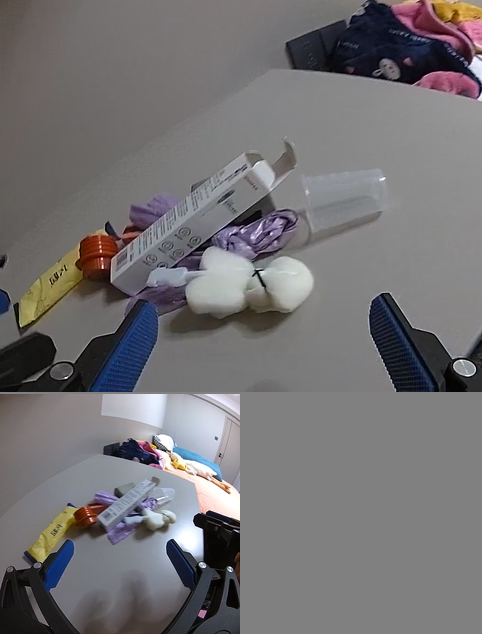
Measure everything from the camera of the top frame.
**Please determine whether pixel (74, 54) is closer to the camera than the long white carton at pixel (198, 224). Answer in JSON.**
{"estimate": false}

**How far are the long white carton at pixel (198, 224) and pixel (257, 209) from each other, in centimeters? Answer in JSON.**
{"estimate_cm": 4.7}

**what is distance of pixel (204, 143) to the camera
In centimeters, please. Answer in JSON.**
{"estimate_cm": 43.2}

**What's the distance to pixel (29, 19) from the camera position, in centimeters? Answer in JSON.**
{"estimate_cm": 34.5}

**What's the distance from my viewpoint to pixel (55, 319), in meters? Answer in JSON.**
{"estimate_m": 0.265}

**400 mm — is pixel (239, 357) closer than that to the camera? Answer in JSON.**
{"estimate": true}

